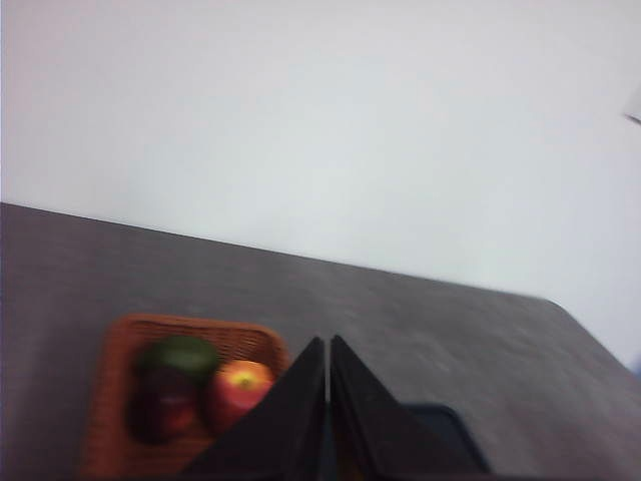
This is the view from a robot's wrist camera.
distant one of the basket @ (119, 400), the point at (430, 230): The point at (430, 230).
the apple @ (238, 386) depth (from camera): 44.9 centimetres.
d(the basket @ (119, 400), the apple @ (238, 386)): 10.9 centimetres.
